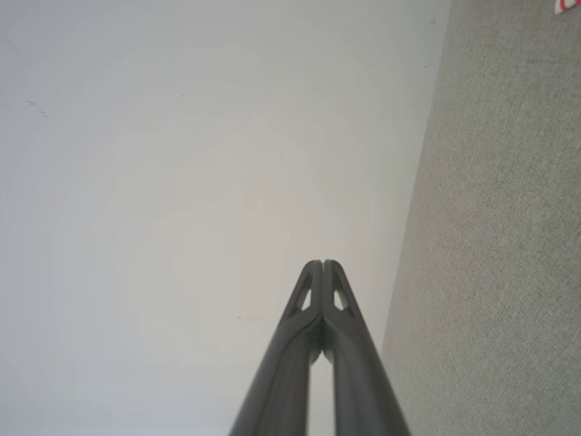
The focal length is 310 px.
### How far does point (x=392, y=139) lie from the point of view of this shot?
529 mm

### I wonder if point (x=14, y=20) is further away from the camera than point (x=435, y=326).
yes

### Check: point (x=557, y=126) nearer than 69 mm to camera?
no

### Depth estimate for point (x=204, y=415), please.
817 mm

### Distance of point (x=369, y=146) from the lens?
532 mm

